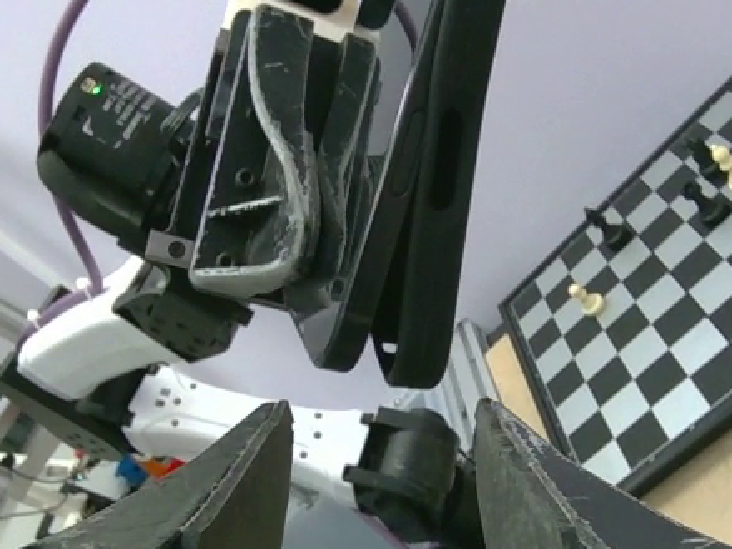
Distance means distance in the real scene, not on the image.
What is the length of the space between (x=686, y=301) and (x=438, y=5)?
47.8cm

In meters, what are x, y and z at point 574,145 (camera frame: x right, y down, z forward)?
(0.212, -0.130, 0.738)

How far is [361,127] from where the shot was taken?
0.239 m

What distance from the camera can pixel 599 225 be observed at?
0.664 metres

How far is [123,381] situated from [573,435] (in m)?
0.358

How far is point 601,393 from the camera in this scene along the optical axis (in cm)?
56.8

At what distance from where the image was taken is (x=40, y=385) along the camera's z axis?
54.5 cm

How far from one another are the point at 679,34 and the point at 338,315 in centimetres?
66.1

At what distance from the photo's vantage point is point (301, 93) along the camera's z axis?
244mm

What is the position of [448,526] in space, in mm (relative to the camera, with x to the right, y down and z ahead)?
(63, 193, 540)

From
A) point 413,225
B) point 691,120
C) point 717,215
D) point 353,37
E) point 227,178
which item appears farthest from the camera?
point 691,120

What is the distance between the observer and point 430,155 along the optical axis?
0.144m

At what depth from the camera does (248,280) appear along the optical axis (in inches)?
8.28

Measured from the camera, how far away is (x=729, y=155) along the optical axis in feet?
1.832

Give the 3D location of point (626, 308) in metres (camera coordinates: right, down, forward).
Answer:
(0.220, 0.029, 0.603)

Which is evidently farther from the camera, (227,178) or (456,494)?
(456,494)

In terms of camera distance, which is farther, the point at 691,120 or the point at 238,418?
the point at 691,120

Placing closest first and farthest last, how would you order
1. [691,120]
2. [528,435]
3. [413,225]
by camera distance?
[528,435] < [413,225] < [691,120]

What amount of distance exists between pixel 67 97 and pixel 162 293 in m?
0.106

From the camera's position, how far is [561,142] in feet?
2.421

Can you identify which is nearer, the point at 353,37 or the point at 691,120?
the point at 353,37

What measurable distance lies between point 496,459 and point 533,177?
0.673m

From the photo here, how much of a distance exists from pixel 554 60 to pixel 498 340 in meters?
0.302
